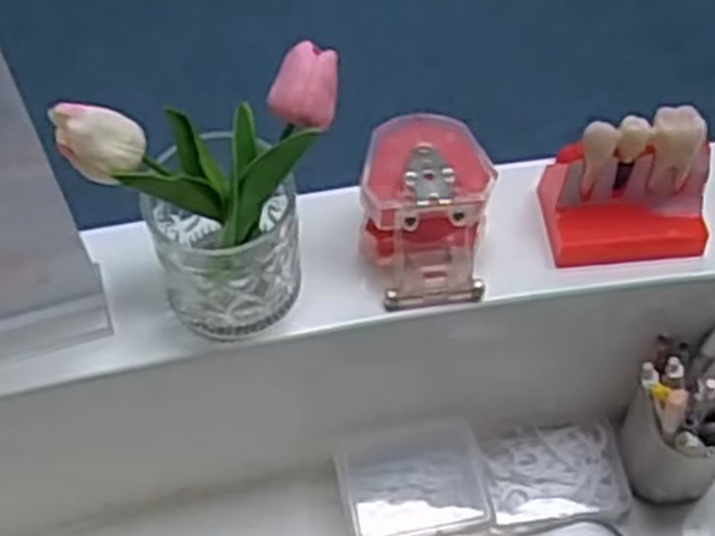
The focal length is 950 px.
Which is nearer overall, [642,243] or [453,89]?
[642,243]

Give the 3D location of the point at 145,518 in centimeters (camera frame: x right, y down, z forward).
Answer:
(-15.3, 18.1, 69.5)

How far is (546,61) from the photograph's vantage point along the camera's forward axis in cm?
223.0

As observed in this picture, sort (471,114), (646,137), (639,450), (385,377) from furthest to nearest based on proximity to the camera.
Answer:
(471,114) > (385,377) > (639,450) > (646,137)

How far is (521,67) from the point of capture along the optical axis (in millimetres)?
2210

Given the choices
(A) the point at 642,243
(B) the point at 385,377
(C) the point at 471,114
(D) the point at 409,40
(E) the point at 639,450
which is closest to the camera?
(A) the point at 642,243

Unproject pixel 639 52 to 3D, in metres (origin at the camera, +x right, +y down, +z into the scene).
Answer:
(0.670, -0.511, 2.247)

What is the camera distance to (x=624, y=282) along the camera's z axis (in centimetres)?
58.3

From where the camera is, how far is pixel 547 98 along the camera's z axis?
6.847 ft

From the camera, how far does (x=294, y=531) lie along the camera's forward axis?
2.237 feet

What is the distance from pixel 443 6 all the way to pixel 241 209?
2.003 meters

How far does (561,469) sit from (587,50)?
1.752m

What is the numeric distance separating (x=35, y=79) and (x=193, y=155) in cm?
204.7

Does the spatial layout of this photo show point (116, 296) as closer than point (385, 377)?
Yes

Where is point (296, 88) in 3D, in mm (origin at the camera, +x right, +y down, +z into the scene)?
(-30, -89, 475)

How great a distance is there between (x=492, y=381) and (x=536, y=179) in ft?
0.682

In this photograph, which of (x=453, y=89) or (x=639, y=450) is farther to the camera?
(x=453, y=89)

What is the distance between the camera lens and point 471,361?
74.7cm

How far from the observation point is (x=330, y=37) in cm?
218.5

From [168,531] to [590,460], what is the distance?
1.018 ft

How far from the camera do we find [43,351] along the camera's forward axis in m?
0.555

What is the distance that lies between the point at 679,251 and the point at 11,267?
1.271 ft

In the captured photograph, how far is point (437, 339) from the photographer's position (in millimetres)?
748
